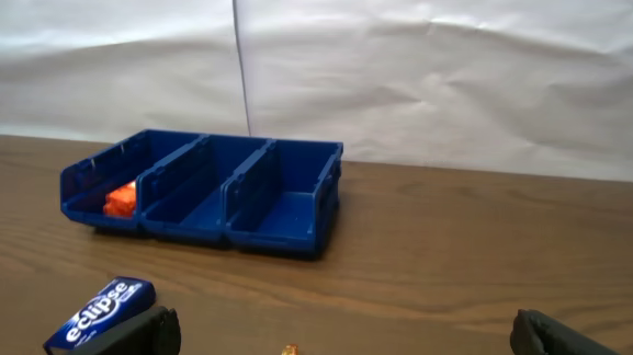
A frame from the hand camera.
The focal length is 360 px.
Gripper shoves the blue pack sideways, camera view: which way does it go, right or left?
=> left
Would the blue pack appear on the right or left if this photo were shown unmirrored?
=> left
